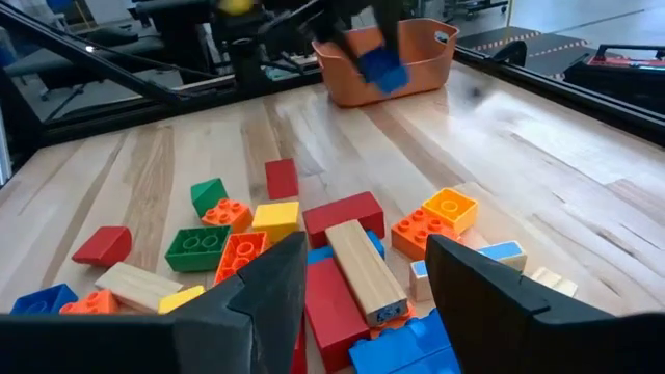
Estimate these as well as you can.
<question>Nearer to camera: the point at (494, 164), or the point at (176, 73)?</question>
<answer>The point at (494, 164).</answer>
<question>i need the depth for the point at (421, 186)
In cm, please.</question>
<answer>32.9 cm.</answer>
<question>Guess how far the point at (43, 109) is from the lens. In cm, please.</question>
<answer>55.2 cm.</answer>
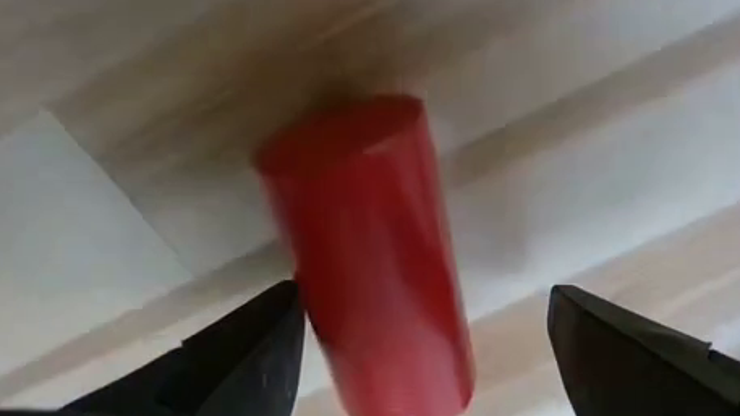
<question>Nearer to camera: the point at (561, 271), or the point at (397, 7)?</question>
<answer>The point at (397, 7).</answer>
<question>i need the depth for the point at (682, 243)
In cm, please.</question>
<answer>11.9 cm.</answer>
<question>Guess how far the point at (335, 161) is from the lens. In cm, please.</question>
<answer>8.2 cm.</answer>
